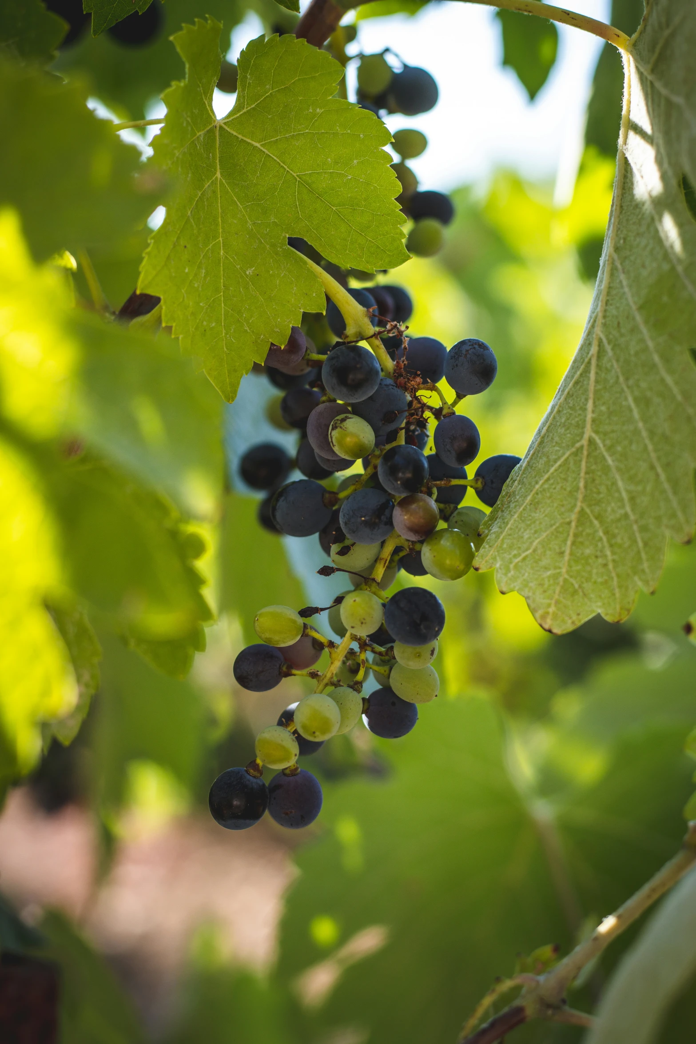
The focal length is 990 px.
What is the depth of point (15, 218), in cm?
19.3
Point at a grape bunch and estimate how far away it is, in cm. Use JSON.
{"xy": [360, 539], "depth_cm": 24.8}
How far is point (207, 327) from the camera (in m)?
0.26
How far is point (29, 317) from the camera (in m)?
0.19
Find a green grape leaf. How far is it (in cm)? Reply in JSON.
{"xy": [262, 197], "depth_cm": 25.8}
